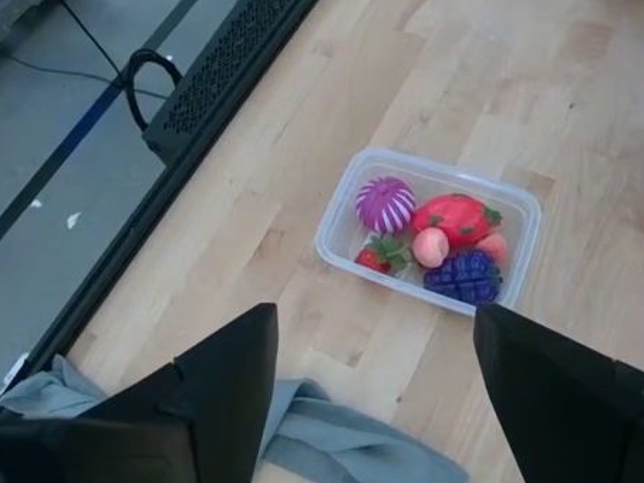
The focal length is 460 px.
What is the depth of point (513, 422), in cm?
8.8
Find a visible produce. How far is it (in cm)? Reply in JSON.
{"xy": [452, 213], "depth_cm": 39.6}
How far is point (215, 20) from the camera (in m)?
1.812
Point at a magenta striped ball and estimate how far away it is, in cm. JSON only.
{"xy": [385, 202], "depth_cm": 41.4}
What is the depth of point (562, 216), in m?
0.433
